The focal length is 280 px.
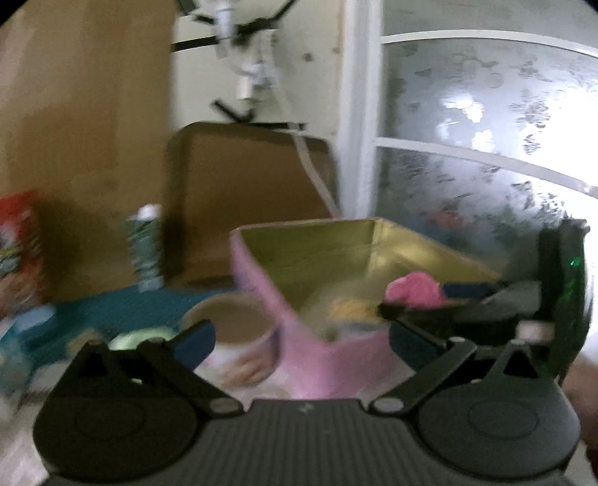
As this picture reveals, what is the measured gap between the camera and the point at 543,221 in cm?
36.6

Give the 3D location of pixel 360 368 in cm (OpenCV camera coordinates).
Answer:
(4.7, 9.7, 22.1)

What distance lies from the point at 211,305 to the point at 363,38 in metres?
0.699

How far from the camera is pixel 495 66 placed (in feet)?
1.148

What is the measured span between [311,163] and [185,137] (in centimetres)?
27.1

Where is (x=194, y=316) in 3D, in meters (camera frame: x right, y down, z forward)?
(-0.107, 0.058, 0.245)

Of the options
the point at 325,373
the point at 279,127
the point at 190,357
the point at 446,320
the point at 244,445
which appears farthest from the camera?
the point at 279,127

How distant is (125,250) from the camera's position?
1.361ft

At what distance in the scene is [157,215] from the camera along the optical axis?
39.5 cm

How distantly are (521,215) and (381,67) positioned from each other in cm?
46.9

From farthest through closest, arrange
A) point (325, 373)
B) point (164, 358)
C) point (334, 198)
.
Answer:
point (334, 198)
point (325, 373)
point (164, 358)

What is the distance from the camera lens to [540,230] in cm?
37.4

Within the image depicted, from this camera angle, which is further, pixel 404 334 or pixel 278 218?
pixel 278 218

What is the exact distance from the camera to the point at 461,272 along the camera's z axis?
387 millimetres

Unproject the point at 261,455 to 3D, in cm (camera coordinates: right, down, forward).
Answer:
(-0.9, 3.9, 4.3)

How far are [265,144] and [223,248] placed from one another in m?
0.219

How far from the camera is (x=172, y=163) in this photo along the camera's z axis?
42.4 centimetres

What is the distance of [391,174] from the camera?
621 millimetres

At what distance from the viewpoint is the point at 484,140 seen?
423 millimetres

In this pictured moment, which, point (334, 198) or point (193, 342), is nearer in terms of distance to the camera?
point (193, 342)

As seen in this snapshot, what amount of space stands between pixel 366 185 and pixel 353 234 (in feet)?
0.635

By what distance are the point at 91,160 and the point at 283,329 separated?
1.336ft
